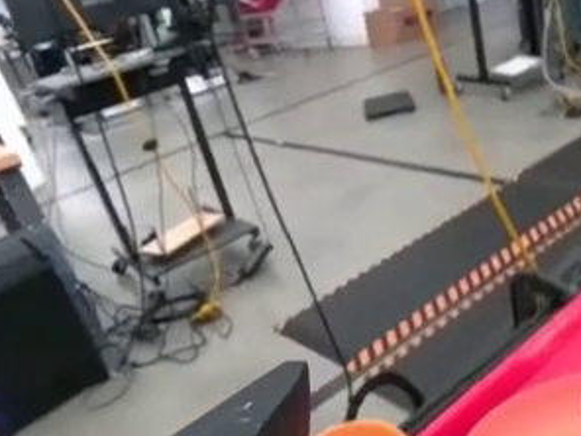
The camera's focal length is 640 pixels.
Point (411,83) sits 5.1 metres from the camera.
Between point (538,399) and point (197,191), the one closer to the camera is point (538,399).
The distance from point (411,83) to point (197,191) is 2.2 metres.
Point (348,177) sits 3.6 metres from the camera.
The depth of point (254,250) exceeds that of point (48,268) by 0.7 metres.
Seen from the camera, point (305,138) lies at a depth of 4.6 metres.
